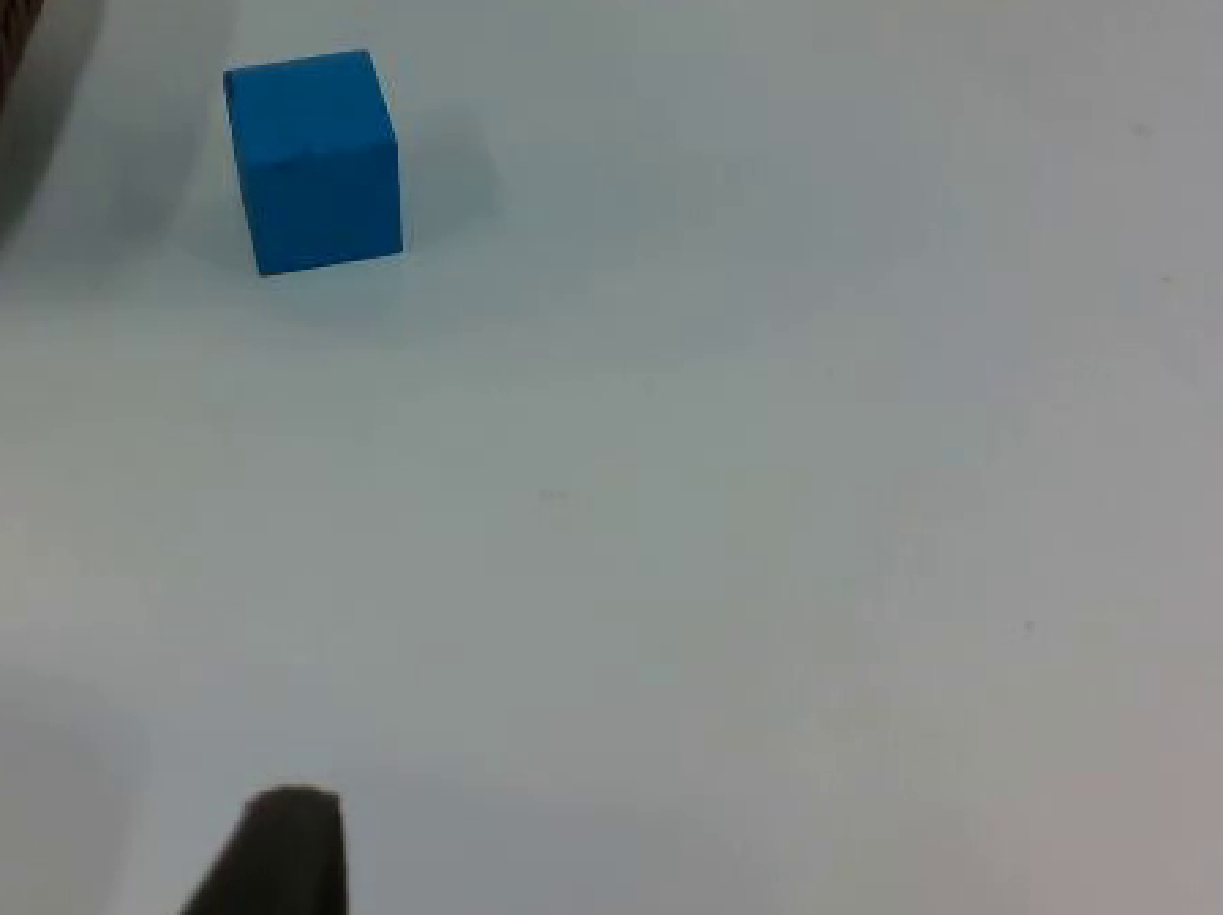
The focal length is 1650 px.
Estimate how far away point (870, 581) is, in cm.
46.3
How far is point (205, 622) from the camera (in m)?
0.460
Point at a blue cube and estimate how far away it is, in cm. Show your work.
Pixel: (314, 132)
Endpoints: (302, 62), (333, 263)
Span in pixels = √((333 - 302)² + (263 - 62)²) = 203 px
Physical span ≈ 6.6 cm
Depth = focal length × physical span / span in pixels = 1650 × 6.6 / 203 = 53.6 cm
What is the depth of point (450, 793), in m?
0.424
